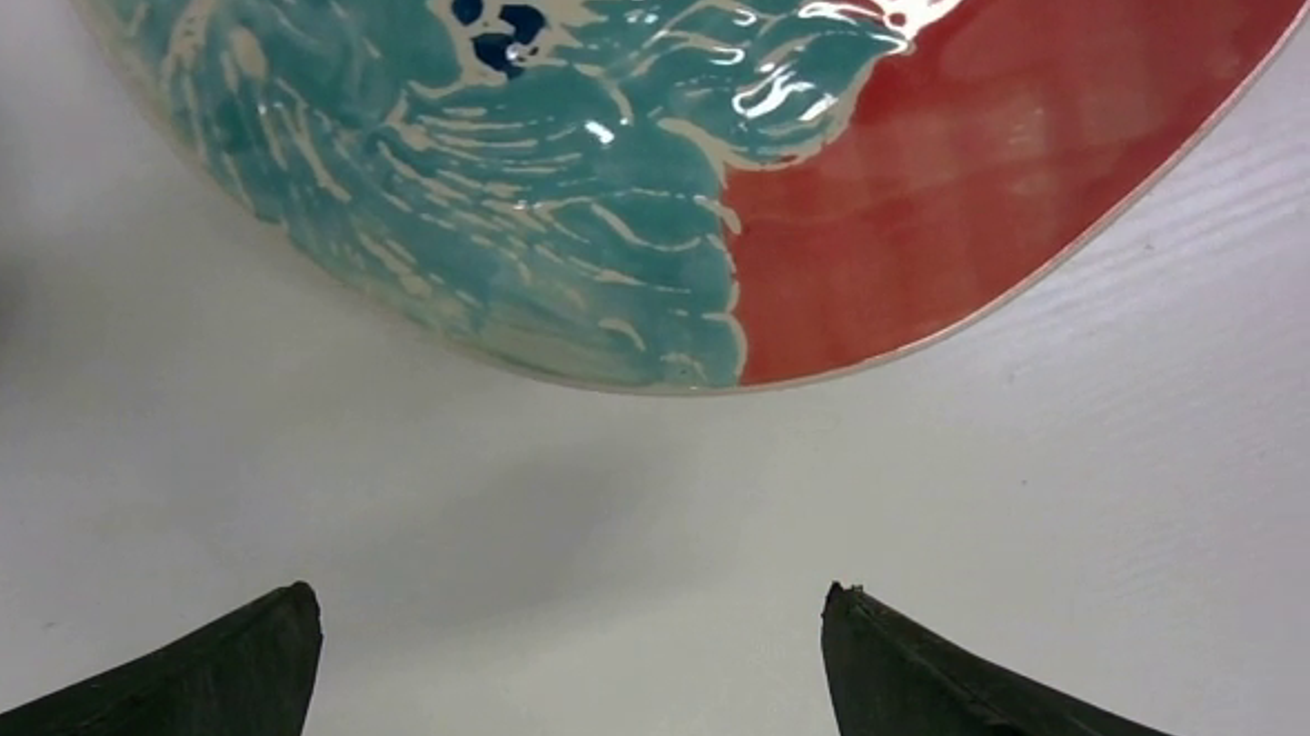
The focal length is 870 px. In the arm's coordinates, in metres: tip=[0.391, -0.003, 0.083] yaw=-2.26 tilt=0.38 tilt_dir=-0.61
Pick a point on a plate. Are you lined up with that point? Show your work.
Plate: at (666, 143)
Spot straight below the gripper: (586, 435)
Gap right in the picture ≈ 0.018 m
Gap up in the picture ≈ 0.068 m
Picture right, in the arm's axes = (cos(yaw), sin(yaw)) = (cos(-2.26), sin(-2.26)) = (-0.636, -0.772)
Picture up, in the arm's axes = (-sin(yaw), cos(yaw)) = (0.772, -0.636)
Move = gap right × picture right + gap up × picture up = 0.018 × (-0.636, -0.772) + 0.068 × (0.772, -0.636) = (0.041, -0.057) m
New position = tip + move = (0.391, -0.003) + (0.041, -0.057) = (0.432, -0.060) m
Distance to move = √(0.041² + (-0.057)²) = 0.070 m
Lined up (within 0.02 m)? 0.070 ≥ 0.02, so no
